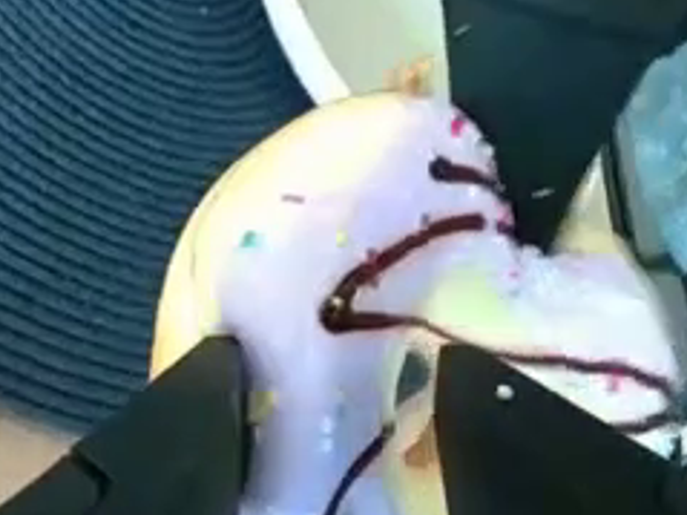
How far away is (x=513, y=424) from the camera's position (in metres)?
0.086

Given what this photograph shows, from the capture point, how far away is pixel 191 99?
293mm

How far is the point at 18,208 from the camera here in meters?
0.235

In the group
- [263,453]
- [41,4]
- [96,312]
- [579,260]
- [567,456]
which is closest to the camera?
[567,456]

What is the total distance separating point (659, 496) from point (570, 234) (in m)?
0.065

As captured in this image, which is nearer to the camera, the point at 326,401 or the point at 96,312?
the point at 326,401

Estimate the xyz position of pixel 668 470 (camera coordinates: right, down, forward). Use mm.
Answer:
(26, 17, 77)

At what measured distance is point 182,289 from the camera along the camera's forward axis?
0.117m

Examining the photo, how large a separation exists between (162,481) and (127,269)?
0.191 metres

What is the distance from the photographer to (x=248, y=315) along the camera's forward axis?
11.1 centimetres

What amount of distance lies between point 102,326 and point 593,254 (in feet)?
0.482

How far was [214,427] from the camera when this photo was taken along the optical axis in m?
0.082

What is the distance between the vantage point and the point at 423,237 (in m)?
0.120

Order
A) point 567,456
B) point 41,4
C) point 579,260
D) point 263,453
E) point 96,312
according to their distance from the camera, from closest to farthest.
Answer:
point 567,456, point 263,453, point 579,260, point 96,312, point 41,4

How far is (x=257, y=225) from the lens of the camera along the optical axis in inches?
4.54

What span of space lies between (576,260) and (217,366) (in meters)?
0.059

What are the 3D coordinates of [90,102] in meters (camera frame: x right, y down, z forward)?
(-0.073, -0.045, 0.264)

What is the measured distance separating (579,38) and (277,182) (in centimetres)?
4.4

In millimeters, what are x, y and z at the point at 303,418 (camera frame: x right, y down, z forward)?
(-5, 19, 110)

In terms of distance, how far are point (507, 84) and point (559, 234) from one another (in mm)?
22

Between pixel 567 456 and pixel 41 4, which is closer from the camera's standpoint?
pixel 567 456

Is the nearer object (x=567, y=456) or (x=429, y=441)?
(x=567, y=456)

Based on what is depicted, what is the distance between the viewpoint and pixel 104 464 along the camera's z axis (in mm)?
72
